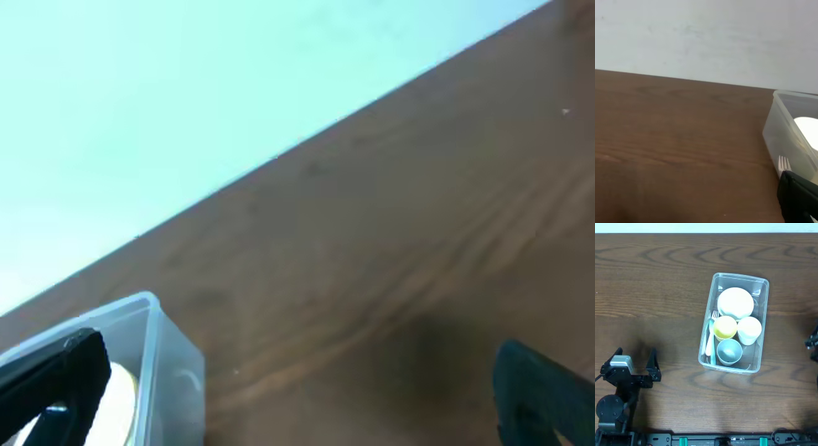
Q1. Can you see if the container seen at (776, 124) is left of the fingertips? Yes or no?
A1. no

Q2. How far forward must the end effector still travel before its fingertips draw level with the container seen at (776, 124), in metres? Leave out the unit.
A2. 0.24

